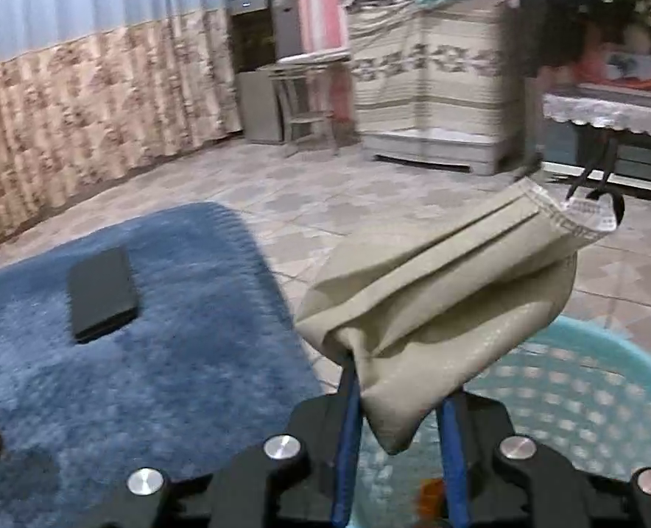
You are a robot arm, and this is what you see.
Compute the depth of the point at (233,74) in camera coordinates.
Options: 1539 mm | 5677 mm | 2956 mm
2956 mm
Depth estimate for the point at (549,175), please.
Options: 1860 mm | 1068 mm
1860 mm
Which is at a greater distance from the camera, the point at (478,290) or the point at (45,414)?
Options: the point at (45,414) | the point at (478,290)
the point at (45,414)
